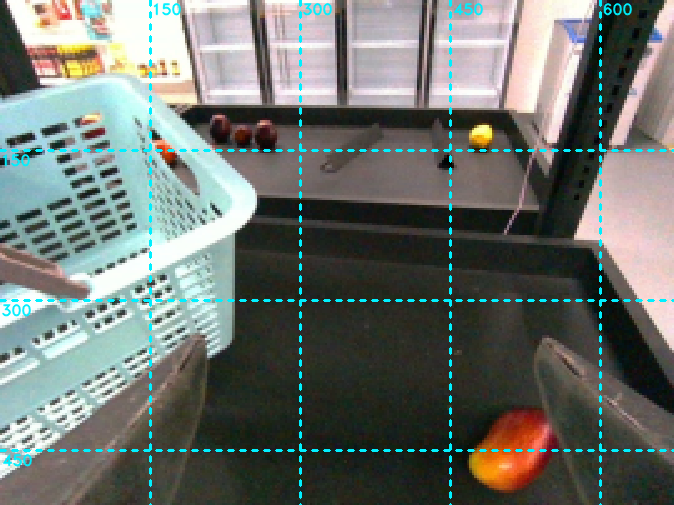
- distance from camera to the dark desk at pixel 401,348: 63.1 cm
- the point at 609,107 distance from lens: 61.7 cm
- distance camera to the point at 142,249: 49.6 cm
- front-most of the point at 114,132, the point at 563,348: the point at 563,348
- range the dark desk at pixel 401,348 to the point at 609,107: 47.3 cm
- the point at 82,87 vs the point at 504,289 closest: the point at 82,87
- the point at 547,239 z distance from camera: 75.1 cm
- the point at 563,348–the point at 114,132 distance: 46.4 cm
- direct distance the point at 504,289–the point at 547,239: 12.2 cm
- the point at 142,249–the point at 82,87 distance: 18.3 cm
